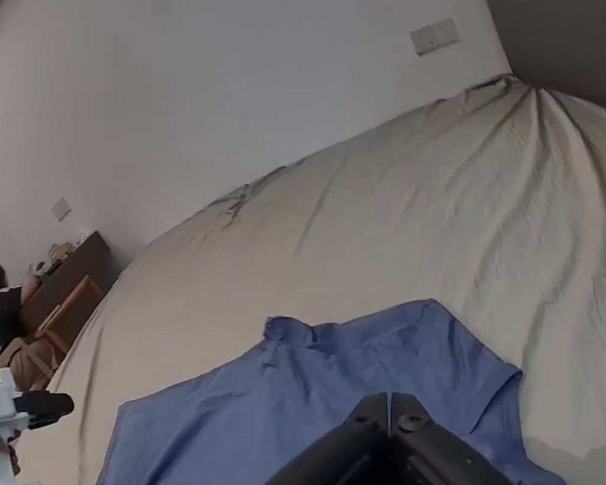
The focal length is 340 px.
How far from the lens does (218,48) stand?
1232 mm

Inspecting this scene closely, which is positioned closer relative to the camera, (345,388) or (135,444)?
(345,388)

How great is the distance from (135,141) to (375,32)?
1.126 metres

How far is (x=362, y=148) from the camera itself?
1.096 meters

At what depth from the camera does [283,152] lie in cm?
141.6

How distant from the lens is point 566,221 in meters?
0.353

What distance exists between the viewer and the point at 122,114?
1401 mm

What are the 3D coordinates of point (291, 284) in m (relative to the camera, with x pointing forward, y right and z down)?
(0.612, -0.022, 0.073)

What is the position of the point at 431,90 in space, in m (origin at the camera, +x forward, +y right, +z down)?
(1.205, 0.481, -0.609)

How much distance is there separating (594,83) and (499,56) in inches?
33.19

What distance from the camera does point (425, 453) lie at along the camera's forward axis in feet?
0.221

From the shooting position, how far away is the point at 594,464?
0.495 ft

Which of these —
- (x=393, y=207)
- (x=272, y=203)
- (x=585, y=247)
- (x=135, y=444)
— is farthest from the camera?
(x=272, y=203)

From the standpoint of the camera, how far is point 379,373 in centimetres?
34.6

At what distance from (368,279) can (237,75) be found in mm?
1121

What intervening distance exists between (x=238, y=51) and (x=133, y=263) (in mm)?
1047

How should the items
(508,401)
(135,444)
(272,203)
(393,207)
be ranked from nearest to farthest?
(508,401)
(135,444)
(393,207)
(272,203)

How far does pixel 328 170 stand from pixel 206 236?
0.481 metres

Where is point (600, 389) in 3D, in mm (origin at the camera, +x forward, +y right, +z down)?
(188, 234, 125)

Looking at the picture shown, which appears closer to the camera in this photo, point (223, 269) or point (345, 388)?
point (345, 388)

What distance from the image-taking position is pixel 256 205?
1.160 m

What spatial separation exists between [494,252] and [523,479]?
28.9cm

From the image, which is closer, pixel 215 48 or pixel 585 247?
pixel 585 247
